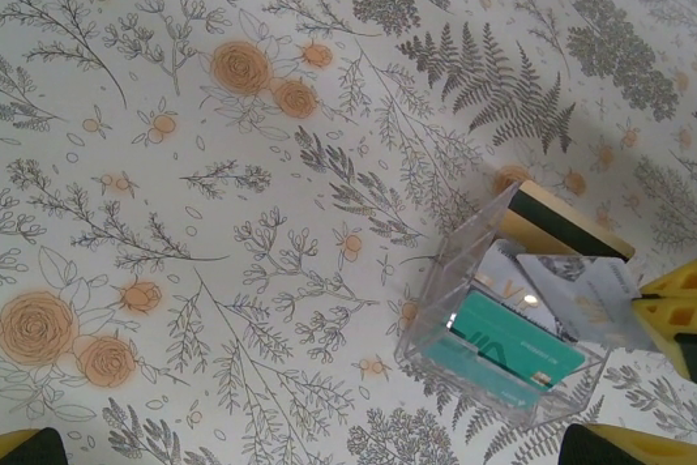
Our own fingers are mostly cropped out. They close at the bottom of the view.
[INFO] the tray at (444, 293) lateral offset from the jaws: Right 84 mm.
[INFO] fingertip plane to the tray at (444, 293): 200 mm.
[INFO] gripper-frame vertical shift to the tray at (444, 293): Down 78 mm.
